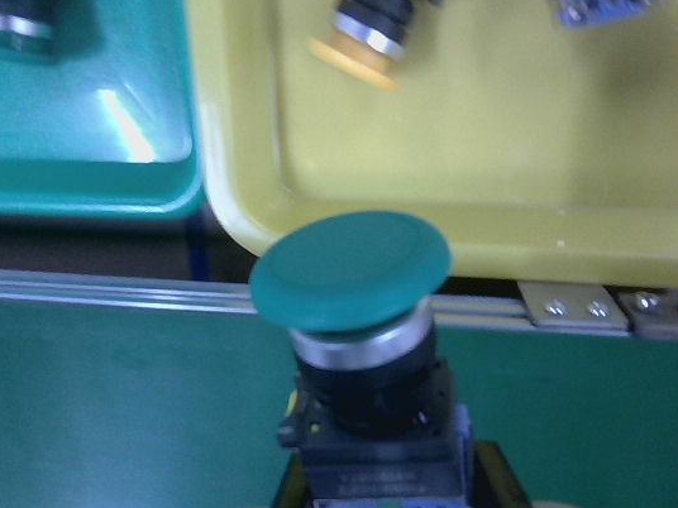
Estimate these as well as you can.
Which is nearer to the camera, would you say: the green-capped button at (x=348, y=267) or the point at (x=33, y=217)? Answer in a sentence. Comparing the green-capped button at (x=348, y=267) and the point at (x=33, y=217), the smaller distance from the camera belongs to the green-capped button at (x=348, y=267).
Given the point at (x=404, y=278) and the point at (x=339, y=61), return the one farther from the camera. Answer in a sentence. Seen from the camera, of the point at (x=404, y=278) and the point at (x=339, y=61) the further one is the point at (x=339, y=61).
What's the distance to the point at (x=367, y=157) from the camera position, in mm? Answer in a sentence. Relative to the camera, the point at (x=367, y=157) sits at a depth of 263 millimeters.
